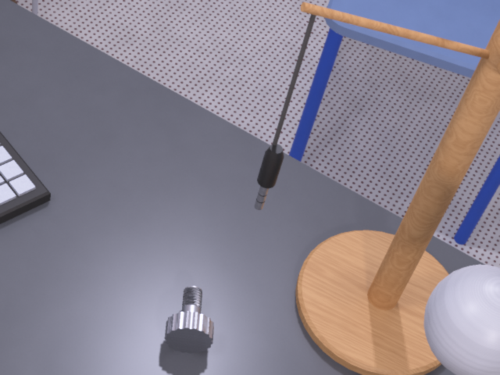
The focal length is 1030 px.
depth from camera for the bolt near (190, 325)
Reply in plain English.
In this image, the depth of the bolt near (190, 325) is roughly 31.7 inches.
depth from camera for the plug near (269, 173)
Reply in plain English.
In this image, the depth of the plug near (269, 173) is roughly 27.5 inches.
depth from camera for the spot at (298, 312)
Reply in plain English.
In this image, the depth of the spot at (298, 312) is roughly 34.3 inches.
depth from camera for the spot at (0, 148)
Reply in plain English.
In this image, the depth of the spot at (0, 148) is roughly 35.7 inches.
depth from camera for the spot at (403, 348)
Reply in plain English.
In this image, the depth of the spot at (403, 348) is roughly 33.7 inches.
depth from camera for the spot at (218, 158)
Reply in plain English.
In this image, the depth of the spot at (218, 158) is roughly 38.1 inches.
